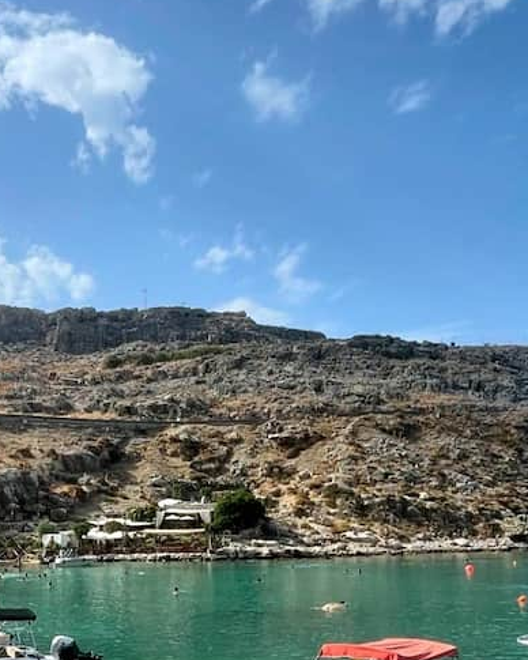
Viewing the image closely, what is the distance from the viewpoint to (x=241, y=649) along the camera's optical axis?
3330 cm

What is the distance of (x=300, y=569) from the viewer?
70463 millimetres

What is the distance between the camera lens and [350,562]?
76.9 meters

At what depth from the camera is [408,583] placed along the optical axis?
61.9m

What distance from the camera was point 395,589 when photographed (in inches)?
2264

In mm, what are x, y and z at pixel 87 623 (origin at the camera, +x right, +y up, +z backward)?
(-8839, -15090, -39786)

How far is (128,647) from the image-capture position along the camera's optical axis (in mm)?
33469

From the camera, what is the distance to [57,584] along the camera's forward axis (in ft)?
186

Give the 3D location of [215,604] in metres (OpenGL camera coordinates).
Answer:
(-2.74, -16.55, -47.80)

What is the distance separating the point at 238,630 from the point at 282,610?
27.1ft

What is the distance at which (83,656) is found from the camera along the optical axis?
89.1 feet

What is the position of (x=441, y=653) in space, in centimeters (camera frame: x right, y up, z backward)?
(454, -839, -2117)

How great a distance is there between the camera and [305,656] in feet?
105
